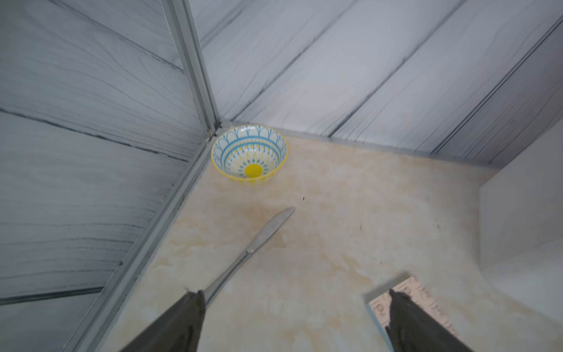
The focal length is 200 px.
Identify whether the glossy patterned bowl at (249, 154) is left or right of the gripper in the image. left
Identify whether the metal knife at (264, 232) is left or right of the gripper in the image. left
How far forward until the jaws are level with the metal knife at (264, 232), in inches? 6.5 inches
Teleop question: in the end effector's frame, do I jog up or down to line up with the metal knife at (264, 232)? down
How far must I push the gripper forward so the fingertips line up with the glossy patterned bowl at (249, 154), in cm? 29.1 centimetres
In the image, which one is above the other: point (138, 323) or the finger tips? the finger tips
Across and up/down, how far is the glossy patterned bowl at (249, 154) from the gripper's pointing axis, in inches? left by 2.7 inches / down by 1.3 inches
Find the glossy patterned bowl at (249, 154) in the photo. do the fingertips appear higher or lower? lower
